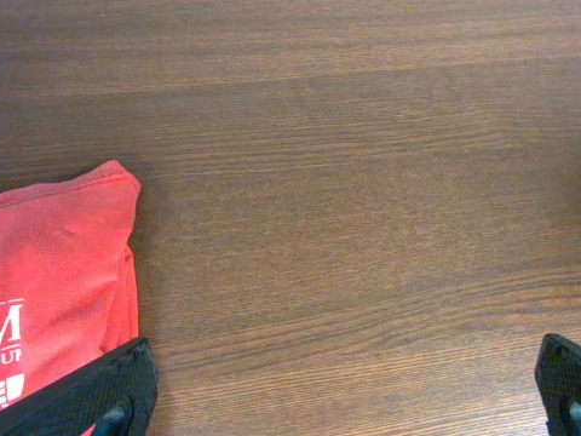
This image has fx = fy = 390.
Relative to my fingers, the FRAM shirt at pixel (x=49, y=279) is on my left.
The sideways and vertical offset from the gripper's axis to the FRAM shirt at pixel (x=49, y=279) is 21 centimeters left and 9 centimeters down.
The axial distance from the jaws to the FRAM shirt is 16 centimeters.
